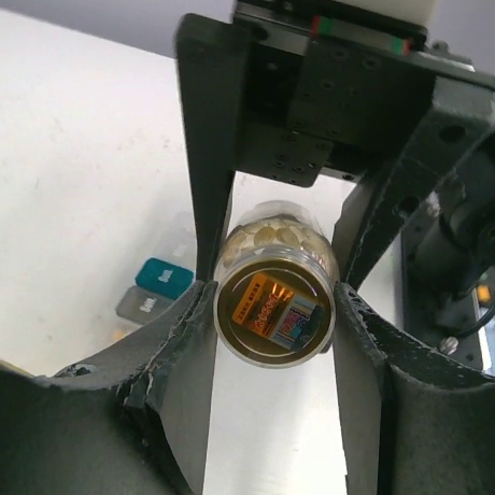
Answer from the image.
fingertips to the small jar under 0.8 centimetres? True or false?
false

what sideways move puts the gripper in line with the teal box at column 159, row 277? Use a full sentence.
The lateral shift required before the jaws line up with the teal box is 9.0 centimetres left.

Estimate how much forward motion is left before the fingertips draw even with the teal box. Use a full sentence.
In the gripper's forward direction, the gap from the tips to the teal box measures 10.1 centimetres.

